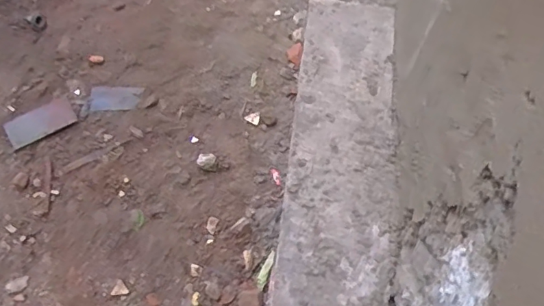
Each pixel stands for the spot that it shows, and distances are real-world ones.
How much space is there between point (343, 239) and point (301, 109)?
44.2cm

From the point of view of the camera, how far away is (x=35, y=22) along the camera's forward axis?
172.8 centimetres

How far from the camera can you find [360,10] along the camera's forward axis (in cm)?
178.7

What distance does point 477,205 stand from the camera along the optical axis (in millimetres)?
881

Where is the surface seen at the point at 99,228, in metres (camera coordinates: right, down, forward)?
(-0.516, 0.225, 1.457)

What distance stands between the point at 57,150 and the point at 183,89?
0.44 m

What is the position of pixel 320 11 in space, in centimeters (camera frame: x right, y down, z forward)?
(16.9, -49.5, 176.9)

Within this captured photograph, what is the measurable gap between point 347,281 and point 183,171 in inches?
23.52

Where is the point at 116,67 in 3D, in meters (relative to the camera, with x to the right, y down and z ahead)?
(-0.528, -0.290, 1.695)

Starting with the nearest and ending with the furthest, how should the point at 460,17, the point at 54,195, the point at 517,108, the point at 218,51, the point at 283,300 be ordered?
the point at 517,108
the point at 460,17
the point at 283,300
the point at 54,195
the point at 218,51

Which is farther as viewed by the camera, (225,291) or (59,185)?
(59,185)

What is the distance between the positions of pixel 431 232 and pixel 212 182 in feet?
2.27

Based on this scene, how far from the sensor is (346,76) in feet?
5.32

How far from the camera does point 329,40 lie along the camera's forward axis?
5.549ft

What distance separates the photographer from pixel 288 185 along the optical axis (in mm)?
1464

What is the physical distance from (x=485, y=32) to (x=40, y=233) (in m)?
1.26

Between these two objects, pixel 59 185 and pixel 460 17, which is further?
pixel 59 185

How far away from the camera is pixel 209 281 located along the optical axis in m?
1.38

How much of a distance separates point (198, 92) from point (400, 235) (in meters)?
0.79

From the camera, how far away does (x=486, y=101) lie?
2.920 feet

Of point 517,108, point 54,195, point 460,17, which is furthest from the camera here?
point 54,195

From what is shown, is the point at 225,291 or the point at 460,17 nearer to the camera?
the point at 460,17

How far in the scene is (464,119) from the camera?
998mm
